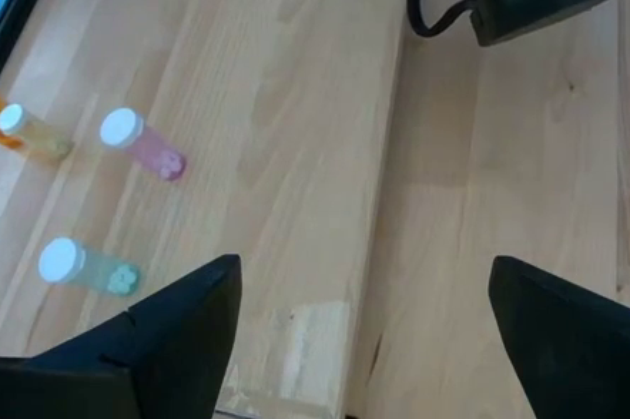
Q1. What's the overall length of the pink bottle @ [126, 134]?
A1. roughly 65 mm

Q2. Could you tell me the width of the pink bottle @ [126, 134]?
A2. roughly 23 mm

